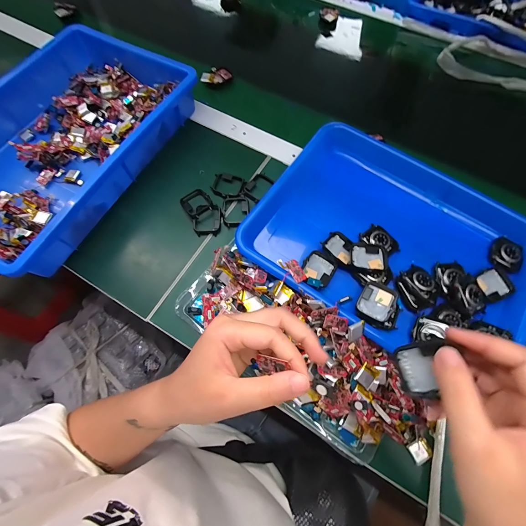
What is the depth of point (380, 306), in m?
0.295
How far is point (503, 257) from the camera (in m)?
0.329
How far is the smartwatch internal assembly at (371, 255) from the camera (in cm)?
32.4
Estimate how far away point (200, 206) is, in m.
0.370
